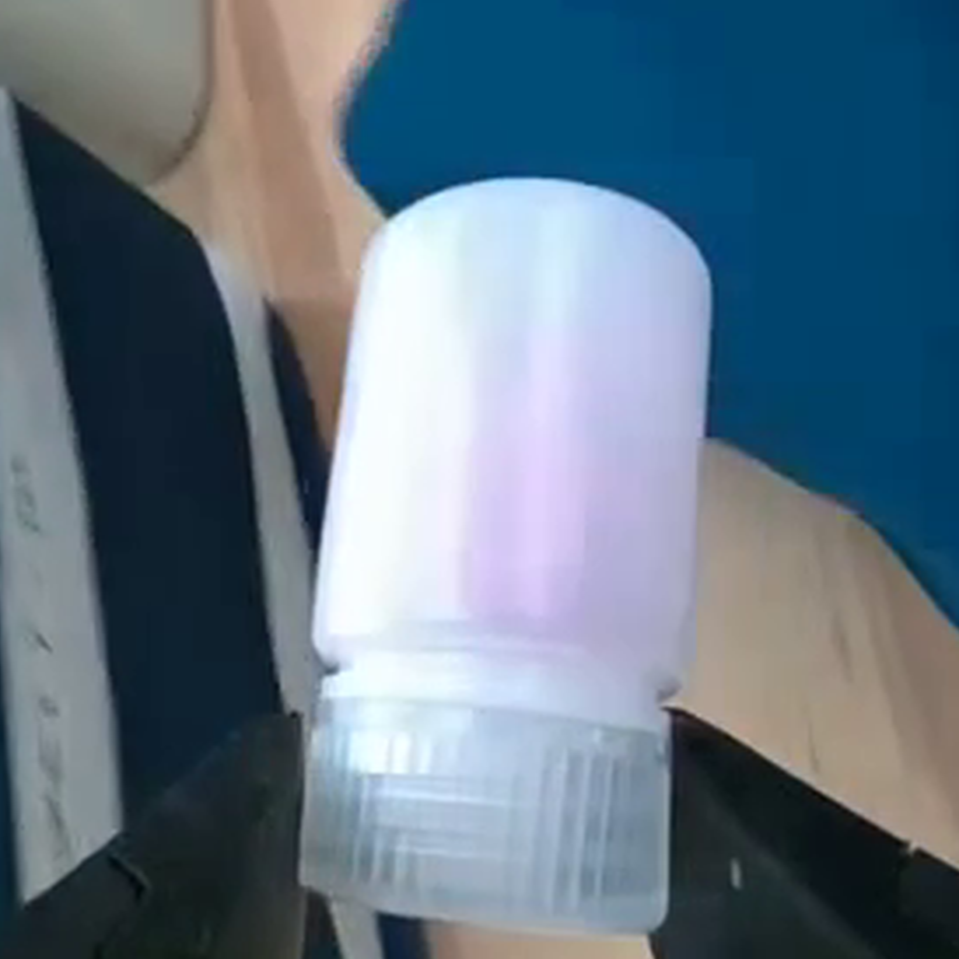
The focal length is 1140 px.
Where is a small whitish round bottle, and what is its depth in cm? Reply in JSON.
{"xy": [509, 425], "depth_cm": 9.1}
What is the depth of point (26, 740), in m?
0.178
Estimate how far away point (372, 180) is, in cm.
18.0
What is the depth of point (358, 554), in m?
0.095
